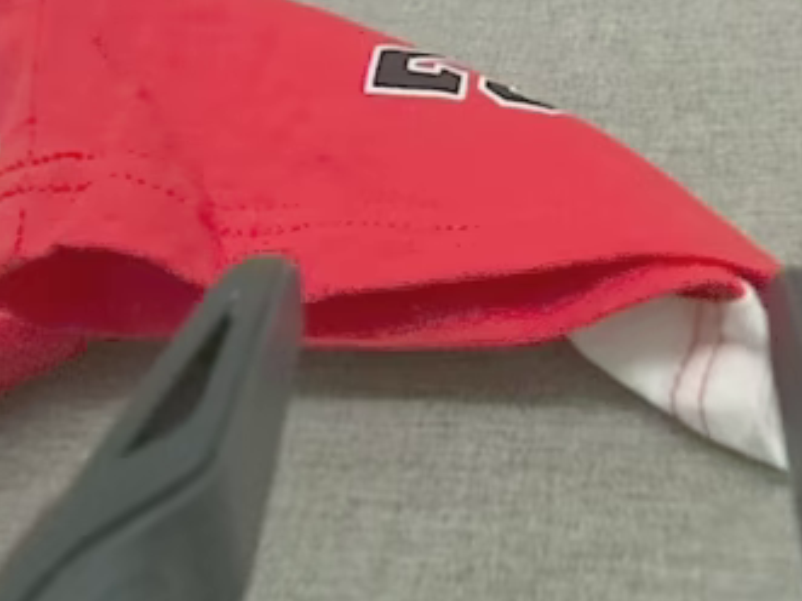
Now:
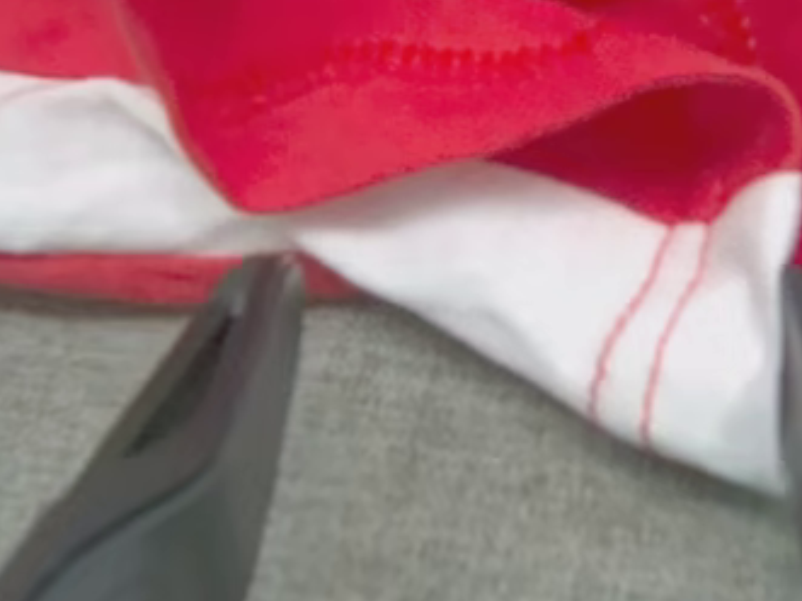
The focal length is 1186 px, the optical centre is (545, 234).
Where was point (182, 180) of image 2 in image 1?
hidden
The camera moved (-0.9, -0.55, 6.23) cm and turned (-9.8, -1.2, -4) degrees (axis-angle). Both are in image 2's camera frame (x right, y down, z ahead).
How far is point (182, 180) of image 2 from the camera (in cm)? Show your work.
Match in image 1: hidden, so can't triangulate
Depth by eye: about 12.6 cm
